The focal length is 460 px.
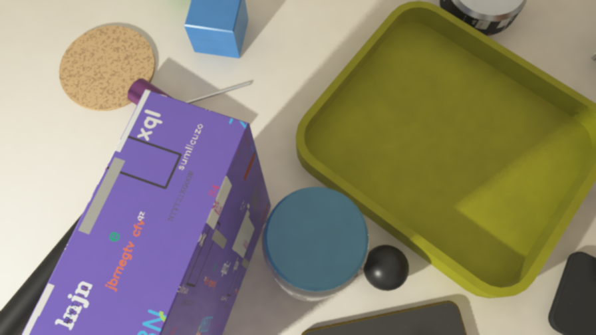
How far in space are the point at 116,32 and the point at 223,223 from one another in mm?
328

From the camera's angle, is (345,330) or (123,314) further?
(345,330)

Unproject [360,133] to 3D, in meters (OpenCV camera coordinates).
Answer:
(0.063, -0.034, 0.461)

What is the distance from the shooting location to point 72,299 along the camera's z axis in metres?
0.22

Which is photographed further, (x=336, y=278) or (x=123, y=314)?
(x=336, y=278)

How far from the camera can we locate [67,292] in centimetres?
22.2

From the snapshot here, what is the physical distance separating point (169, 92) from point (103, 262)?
0.28 metres

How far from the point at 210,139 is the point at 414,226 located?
0.831 feet

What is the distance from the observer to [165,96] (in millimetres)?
254

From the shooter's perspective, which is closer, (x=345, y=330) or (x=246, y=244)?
(x=246, y=244)

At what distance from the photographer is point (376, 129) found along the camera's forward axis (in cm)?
46.2

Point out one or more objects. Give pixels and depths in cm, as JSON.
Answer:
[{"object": "cube", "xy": [217, 26], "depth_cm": 44.5}, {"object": "ball", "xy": [386, 268], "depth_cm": 38.5}, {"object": "tray", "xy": [454, 148], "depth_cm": 45.6}, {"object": "coaster", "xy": [105, 67], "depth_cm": 48.4}]

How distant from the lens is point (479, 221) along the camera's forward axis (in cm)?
43.3

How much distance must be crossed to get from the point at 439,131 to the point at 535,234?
0.13m

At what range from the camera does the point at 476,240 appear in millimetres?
428

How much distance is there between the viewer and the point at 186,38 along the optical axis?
0.50 m

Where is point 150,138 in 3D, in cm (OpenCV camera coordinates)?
(-7.9, -1.6, 24.6)

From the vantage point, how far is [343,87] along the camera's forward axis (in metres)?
0.47
